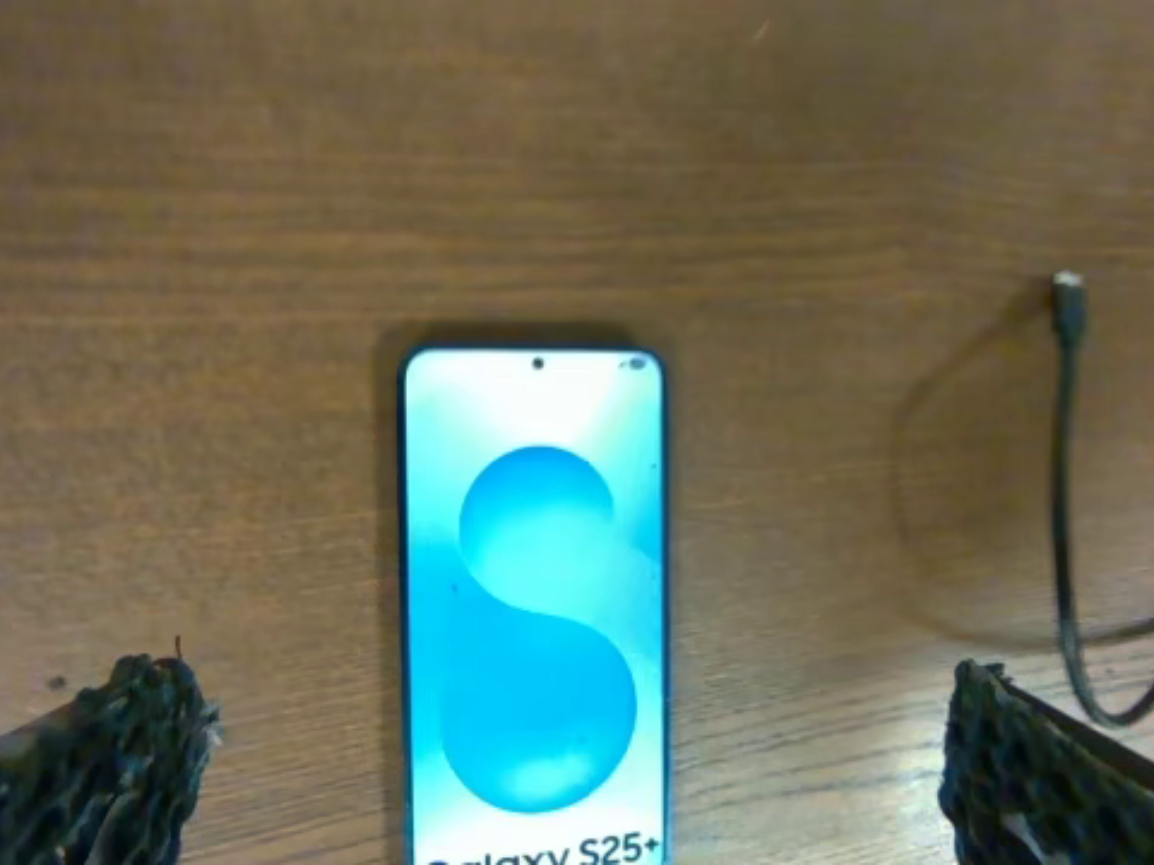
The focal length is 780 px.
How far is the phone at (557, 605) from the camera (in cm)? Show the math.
Actual span ≈ 7.5 cm
Edge pixels: (405, 605), (667, 605)
Apparent span = 667 − 405 = 262 px
Depth = focal length × actual span / apparent span = 780 × 7.5 / 262 = 22.3 cm
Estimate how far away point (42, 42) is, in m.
0.192
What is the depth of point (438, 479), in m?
0.213
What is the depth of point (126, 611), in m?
0.199
